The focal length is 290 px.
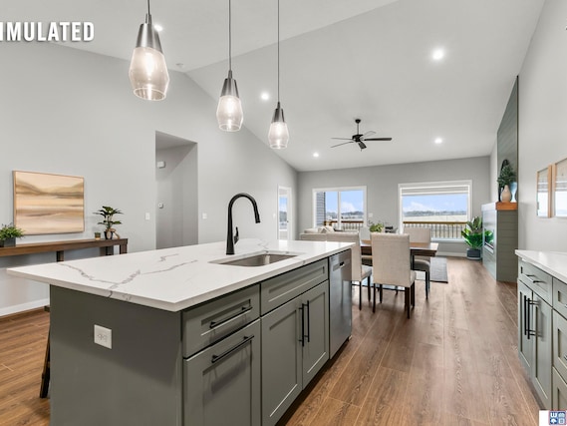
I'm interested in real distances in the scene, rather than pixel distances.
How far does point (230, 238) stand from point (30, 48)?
12.0 ft

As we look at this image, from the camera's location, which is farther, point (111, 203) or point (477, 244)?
point (477, 244)

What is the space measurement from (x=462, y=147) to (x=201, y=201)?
620 centimetres

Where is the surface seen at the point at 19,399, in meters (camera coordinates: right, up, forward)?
(-1.65, -1.16, 1.80)

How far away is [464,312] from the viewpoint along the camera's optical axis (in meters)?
3.41

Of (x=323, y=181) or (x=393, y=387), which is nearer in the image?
(x=393, y=387)

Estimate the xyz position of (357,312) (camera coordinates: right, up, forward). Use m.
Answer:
(0.86, -1.17, 3.46)

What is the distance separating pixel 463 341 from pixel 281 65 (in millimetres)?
4597

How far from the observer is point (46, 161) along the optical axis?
140 inches

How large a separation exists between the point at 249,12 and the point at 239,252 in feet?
9.67

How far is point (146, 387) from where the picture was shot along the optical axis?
1.05m

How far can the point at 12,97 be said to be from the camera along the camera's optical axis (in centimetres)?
328

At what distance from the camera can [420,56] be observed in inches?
172

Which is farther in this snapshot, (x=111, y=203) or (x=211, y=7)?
(x=111, y=203)

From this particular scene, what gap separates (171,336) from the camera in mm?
988

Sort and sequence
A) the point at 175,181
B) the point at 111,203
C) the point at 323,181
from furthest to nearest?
the point at 323,181, the point at 175,181, the point at 111,203

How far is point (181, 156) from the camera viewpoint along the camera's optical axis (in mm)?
5800

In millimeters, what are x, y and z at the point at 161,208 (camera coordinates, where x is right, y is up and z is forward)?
(-2586, 108, 6178)

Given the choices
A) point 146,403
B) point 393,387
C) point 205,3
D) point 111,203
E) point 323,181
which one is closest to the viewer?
point 146,403

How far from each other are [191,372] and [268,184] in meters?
7.10

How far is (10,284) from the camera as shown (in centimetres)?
334

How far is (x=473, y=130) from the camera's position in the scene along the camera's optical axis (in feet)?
20.3

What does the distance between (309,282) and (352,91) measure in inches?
176
